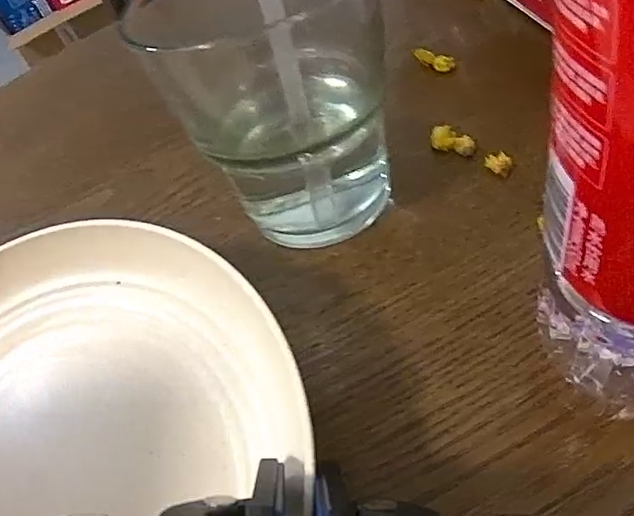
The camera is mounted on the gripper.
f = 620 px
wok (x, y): not in frame
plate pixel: <79, 396>
